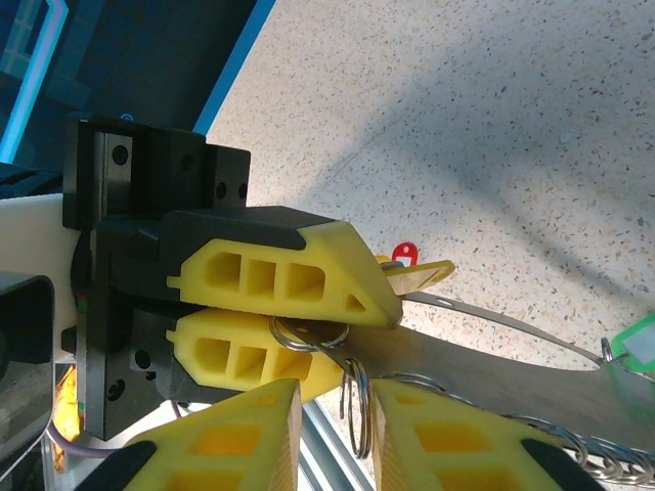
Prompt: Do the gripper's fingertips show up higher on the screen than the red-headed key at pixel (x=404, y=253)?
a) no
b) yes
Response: a

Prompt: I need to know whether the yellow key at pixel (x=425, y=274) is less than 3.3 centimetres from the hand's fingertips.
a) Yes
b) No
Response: b

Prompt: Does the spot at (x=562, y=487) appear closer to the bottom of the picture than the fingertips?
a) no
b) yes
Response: b

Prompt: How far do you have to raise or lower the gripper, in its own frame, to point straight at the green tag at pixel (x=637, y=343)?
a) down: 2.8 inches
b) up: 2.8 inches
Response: a

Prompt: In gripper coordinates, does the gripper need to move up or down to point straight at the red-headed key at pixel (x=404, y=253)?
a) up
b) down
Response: b

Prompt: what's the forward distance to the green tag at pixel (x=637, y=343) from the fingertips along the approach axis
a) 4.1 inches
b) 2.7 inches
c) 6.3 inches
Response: a

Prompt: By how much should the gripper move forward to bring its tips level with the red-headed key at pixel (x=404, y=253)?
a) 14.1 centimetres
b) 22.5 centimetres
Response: b

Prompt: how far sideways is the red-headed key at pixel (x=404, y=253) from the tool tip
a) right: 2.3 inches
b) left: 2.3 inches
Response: a

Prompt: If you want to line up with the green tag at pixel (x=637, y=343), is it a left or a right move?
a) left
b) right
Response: b

